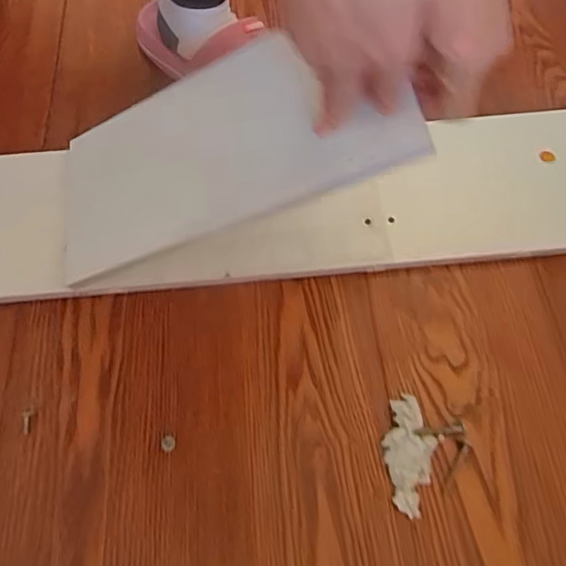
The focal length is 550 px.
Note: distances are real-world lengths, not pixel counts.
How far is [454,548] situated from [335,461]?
0.304 feet

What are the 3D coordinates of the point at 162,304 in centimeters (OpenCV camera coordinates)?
(-10.2, 1.7, 45.9)

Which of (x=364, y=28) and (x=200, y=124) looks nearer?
(x=364, y=28)

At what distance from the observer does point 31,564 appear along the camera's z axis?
0.389 metres

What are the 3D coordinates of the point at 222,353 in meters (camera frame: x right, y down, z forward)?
(-0.051, 0.054, 0.452)

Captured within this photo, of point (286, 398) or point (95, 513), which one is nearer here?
point (95, 513)

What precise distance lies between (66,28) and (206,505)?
1.669 ft

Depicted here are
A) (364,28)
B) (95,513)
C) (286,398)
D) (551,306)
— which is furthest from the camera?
(551,306)

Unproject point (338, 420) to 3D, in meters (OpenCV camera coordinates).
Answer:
(0.039, 0.100, 0.441)

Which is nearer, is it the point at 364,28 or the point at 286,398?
the point at 364,28

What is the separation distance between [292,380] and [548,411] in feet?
0.641

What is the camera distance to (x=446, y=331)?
47.2 centimetres

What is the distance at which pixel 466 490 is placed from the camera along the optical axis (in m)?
0.431

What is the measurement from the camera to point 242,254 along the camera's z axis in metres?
0.463

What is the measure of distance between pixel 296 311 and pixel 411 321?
0.095 meters

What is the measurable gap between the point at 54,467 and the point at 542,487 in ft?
1.155

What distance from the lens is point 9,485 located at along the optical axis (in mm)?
402

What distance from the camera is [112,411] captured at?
42.7cm

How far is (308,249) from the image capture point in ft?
1.555

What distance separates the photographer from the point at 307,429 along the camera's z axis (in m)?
0.438

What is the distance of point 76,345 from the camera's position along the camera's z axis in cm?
44.0

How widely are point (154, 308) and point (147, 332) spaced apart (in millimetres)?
21

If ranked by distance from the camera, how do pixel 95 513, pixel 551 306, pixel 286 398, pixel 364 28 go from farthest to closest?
pixel 551 306
pixel 286 398
pixel 95 513
pixel 364 28
